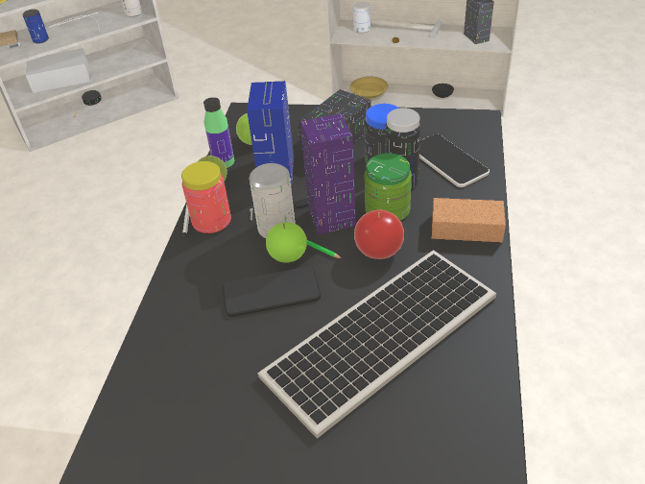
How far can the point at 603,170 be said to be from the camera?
2.58 m

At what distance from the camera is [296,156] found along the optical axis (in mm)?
1328

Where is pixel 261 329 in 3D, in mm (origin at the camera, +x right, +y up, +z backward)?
(-92, -133, -1014)

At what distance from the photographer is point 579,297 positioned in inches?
83.95

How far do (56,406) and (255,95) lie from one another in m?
1.25

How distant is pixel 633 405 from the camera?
1.84 metres

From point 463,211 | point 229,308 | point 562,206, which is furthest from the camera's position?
point 562,206

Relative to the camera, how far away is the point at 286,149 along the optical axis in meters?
1.20

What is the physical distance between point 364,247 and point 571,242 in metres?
1.47

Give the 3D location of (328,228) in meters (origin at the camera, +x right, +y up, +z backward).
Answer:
(0.011, 0.024, -1.155)

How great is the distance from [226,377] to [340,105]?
2.016ft

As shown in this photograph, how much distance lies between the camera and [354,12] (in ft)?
9.23

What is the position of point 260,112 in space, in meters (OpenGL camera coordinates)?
(-0.107, 0.222, -1.150)

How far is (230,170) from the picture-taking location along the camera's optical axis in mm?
1307

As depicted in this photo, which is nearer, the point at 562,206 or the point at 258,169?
the point at 258,169

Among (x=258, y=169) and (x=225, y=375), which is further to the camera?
(x=258, y=169)

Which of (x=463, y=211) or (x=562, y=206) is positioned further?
(x=562, y=206)

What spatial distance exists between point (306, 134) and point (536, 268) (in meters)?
1.42

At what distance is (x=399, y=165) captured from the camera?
3.684 ft

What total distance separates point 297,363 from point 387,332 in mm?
139

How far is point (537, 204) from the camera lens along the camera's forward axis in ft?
8.08

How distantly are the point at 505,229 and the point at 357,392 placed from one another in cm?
42.0

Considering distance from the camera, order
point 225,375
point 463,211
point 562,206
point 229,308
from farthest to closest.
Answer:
point 562,206 → point 463,211 → point 229,308 → point 225,375
